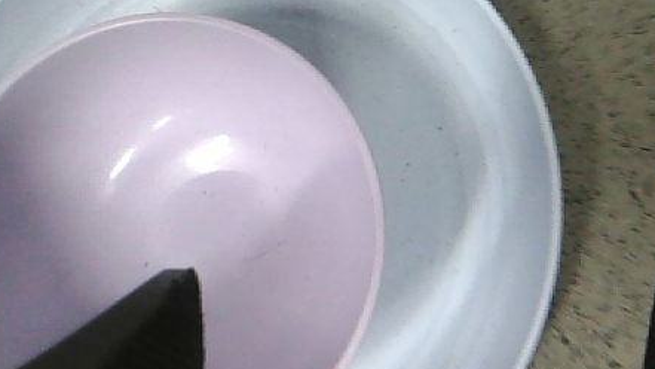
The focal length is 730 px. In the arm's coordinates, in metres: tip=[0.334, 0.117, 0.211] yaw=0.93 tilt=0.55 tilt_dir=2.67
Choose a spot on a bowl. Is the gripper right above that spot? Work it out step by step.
Bowl: pixel (162, 142)
Where the gripper would land: (461, 298)
Gap right in the picture ≈ -0.106 m
Gap up in the picture ≈ 0.052 m
Picture right, in the arm's axes = (cos(yaw), sin(yaw)) = (cos(0.93), sin(0.93)) = (0.598, 0.802)
Picture up, in the arm's axes = (-sin(yaw), cos(yaw)) = (-0.802, 0.598)
Move = gap right * picture right + gap up * picture up = -0.106 * (0.598, 0.802) + 0.052 * (-0.802, 0.598) = (-0.105, -0.054) m
New position = tip + move = (0.334, 0.117) + (-0.105, -0.054) = (0.229, 0.063) m
Distance to move = sqrt((-0.105)^2 + (-0.054)^2) = 0.118 m
Lined up (within 0.02 m)? 0.118 >= 0.02, so no
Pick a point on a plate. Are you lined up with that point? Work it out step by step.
Plate: pixel (434, 76)
Where the gripper would land: (461, 298)
Gap right in the picture ≈ -0.011 m
Gap up in the picture ≈ 0.077 m
Picture right, in the arm's axes = (cos(yaw), sin(yaw)) = (cos(0.93), sin(0.93)) = (0.598, 0.802)
Picture up, in the arm's axes = (-sin(yaw), cos(yaw)) = (-0.802, 0.598)
Move = gap right * picture right + gap up * picture up = -0.011 * (0.598, 0.802) + 0.077 * (-0.802, 0.598) = (-0.068, 0.037) m
New position = tip + move = (0.334, 0.117) + (-0.068, 0.037) = (0.266, 0.154) m
Distance to move = sqrt((-0.068)^2 + 0.037^2) = 0.077 m
Lined up (within 0.02 m)? 0.077 >= 0.02, so no
